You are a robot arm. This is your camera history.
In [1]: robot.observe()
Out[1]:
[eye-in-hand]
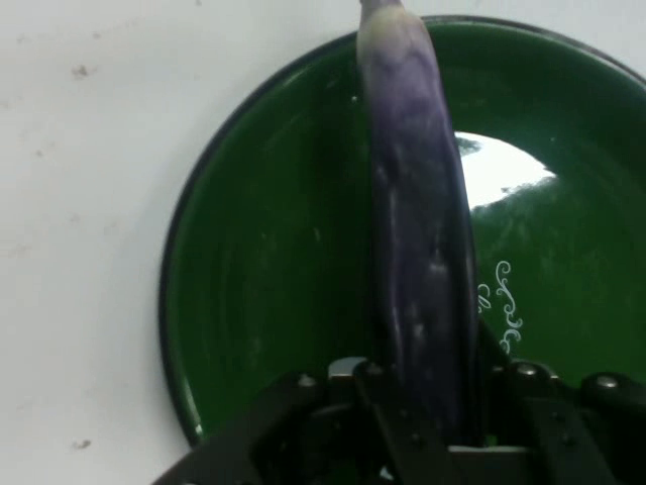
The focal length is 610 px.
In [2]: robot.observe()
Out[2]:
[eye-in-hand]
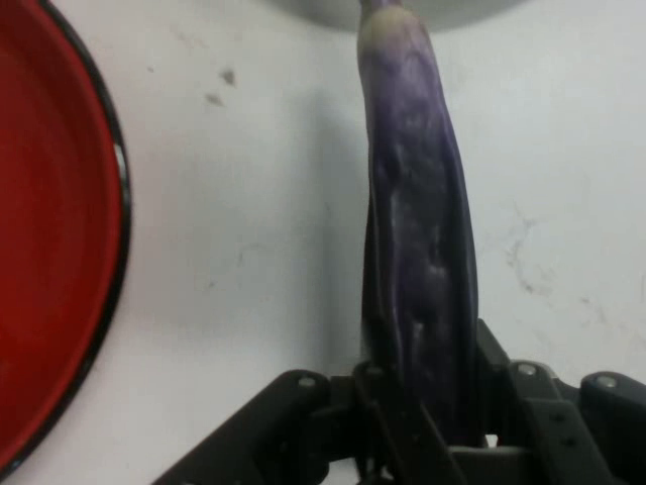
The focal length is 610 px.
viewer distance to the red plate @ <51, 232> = 0.25 m
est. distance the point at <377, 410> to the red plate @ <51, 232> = 0.19 m
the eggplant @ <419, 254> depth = 0.16 m
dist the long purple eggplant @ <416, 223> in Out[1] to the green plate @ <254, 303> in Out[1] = 0.11 m
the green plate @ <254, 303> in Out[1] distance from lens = 0.25 m
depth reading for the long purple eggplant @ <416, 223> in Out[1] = 0.16 m
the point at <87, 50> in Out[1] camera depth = 0.29 m
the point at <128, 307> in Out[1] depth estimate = 0.26 m
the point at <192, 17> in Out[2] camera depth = 0.27 m
